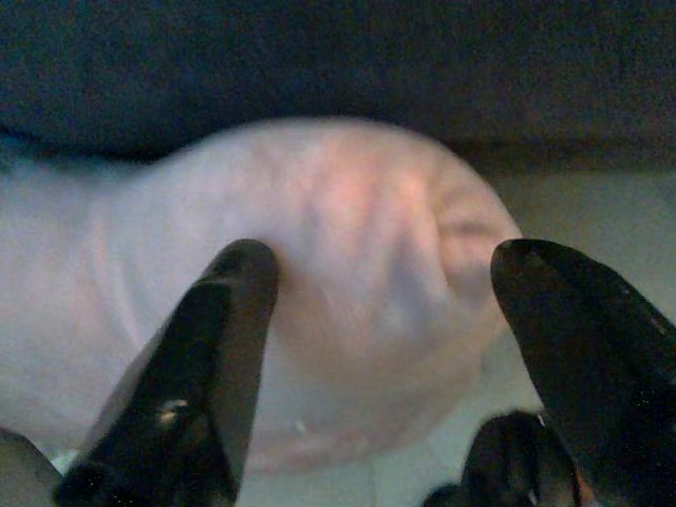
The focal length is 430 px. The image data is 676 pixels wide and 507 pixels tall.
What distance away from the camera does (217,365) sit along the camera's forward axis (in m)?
0.063

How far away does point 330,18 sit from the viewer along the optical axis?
0.097 meters

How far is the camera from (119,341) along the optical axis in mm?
137

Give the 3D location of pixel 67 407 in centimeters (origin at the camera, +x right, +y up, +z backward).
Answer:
(-10.2, -6.1, -16.4)

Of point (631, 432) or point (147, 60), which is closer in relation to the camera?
point (631, 432)

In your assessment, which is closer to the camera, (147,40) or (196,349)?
(196,349)

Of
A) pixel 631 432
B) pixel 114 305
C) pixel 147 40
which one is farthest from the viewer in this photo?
pixel 114 305

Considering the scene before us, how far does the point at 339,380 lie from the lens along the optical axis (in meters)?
0.116

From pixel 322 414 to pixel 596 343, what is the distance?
88mm

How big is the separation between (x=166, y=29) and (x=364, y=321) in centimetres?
8.6

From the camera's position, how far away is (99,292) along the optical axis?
5.35 inches

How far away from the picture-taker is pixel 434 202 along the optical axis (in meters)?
0.106

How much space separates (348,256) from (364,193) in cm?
1.6

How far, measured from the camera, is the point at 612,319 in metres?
0.067

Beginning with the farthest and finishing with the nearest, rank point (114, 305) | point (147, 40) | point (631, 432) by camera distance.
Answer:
point (114, 305) → point (147, 40) → point (631, 432)

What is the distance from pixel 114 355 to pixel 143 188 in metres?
0.056

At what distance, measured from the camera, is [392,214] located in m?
0.101

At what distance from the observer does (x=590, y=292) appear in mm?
72

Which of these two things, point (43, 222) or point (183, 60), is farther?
point (43, 222)

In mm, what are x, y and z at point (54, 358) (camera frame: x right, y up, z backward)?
(-96, -38, -148)

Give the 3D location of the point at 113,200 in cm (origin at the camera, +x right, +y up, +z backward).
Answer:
(-7.2, 1.7, -14.1)

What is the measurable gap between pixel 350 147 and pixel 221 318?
6.0 cm

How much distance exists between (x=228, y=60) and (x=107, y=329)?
0.301 ft
